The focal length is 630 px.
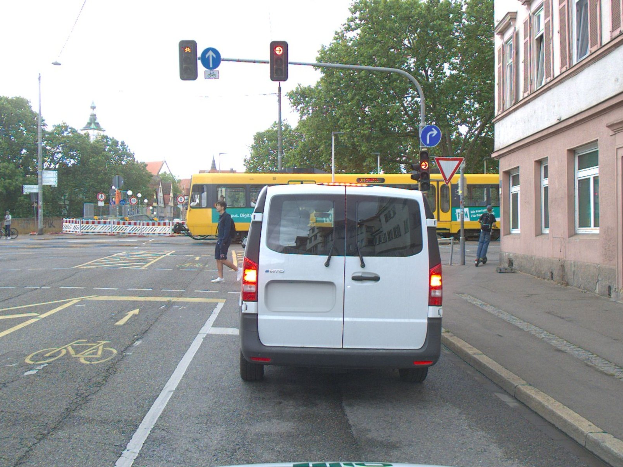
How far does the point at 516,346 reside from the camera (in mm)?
7595

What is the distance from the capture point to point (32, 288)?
12993 mm

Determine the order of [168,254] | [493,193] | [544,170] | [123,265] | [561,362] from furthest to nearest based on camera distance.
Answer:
[493,193] → [168,254] → [123,265] → [544,170] → [561,362]

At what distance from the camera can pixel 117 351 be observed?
24.4ft

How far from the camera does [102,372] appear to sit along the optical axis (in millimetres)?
6479

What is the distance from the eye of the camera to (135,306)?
10944 millimetres

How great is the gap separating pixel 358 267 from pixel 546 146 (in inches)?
455

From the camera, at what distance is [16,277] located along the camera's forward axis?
15.4 m

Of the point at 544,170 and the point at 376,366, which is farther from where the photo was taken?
the point at 544,170

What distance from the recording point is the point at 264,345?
5.41m

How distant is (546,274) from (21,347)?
12217mm

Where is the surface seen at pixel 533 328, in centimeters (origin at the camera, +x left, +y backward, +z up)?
(-322, -916, -132)

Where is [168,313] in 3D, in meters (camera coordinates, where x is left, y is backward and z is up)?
(2.32, -10.21, -1.25)

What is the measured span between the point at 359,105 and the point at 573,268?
34234 millimetres

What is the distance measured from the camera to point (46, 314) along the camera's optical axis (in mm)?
9872

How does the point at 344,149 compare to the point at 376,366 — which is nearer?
the point at 376,366

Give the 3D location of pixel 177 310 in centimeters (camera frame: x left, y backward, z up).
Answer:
(228, -1070, -125)

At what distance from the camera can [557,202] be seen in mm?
14816

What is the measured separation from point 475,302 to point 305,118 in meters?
34.7

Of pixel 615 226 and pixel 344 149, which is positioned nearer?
pixel 615 226

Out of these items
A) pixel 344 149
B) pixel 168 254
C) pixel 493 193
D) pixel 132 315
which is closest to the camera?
pixel 132 315

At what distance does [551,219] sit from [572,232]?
3.76 feet

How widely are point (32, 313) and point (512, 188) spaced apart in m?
14.1
